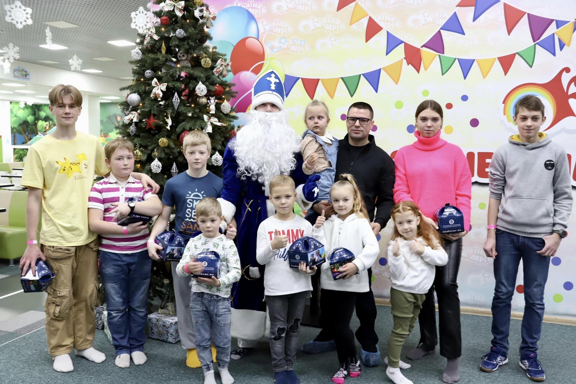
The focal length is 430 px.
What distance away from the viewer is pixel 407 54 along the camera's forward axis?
4.12 m

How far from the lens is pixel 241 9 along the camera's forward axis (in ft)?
14.8

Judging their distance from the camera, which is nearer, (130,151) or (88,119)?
(130,151)

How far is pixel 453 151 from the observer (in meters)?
2.84

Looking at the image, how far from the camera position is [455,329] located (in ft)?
9.11

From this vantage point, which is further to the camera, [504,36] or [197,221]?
[504,36]

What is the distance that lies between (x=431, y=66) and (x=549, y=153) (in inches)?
65.1

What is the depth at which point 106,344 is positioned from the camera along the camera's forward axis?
11.2 ft

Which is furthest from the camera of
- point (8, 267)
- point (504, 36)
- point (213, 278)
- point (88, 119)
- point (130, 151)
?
point (88, 119)

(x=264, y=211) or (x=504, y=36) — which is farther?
(x=504, y=36)

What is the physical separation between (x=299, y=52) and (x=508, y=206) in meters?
2.57

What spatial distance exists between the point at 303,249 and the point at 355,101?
2293 millimetres

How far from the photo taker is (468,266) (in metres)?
4.16

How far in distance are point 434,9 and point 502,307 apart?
2.73 m

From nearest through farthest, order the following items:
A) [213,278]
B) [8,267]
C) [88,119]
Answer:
[213,278] < [8,267] < [88,119]

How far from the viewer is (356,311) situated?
305 centimetres

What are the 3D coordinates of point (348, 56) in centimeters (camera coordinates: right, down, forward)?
(61, -137, 429)

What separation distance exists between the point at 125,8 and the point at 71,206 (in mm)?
5622

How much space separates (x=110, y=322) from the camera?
119 inches

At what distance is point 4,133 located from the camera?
712 inches

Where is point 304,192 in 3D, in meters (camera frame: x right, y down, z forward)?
(0.10, 0.00, 2.73)

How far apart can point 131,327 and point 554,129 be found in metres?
3.97

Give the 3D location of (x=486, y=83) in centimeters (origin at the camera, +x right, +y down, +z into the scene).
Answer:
(186, -102, 398)
